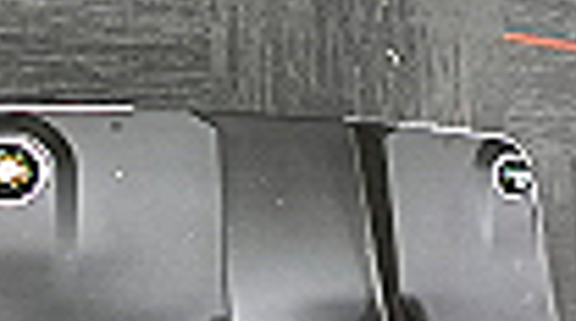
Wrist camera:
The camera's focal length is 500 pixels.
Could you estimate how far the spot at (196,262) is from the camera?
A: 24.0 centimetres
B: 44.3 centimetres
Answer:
B
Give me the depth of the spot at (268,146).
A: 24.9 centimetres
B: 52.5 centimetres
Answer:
B
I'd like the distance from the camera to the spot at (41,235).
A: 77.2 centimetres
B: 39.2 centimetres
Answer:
B
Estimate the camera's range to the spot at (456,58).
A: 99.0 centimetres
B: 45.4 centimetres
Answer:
A
